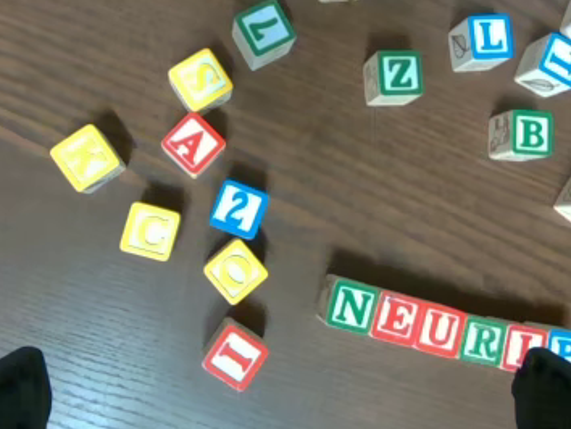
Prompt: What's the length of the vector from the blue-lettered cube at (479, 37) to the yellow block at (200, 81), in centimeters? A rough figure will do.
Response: 19 centimeters

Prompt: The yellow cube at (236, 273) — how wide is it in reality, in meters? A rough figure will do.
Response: 0.03 meters

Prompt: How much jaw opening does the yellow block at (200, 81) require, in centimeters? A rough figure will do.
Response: 3 centimeters

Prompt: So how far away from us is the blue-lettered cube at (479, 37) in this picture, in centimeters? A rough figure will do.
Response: 35 centimeters

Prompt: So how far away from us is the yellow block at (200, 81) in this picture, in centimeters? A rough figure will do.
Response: 32 centimeters

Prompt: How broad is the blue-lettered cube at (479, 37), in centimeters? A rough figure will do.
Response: 4 centimeters

